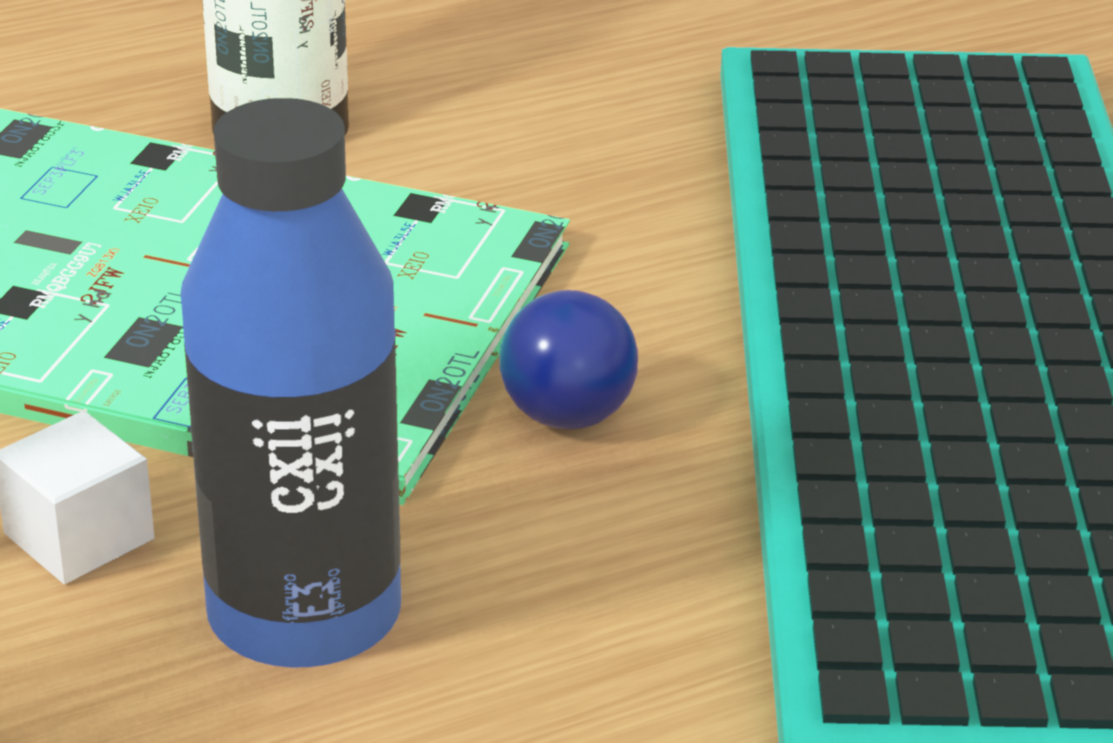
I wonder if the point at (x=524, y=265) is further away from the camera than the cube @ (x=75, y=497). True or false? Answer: true
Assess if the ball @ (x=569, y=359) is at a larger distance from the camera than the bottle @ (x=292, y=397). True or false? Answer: true
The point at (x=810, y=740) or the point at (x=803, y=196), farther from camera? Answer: point at (x=803, y=196)
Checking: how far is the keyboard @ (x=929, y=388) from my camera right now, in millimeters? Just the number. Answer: 715
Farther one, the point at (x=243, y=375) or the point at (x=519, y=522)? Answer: point at (x=519, y=522)
